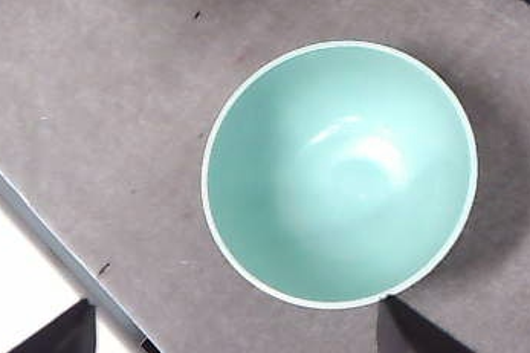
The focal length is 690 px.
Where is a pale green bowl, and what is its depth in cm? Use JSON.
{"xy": [338, 171], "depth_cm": 35.0}
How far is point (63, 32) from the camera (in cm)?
44.4
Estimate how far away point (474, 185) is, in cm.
26.7
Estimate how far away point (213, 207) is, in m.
0.314
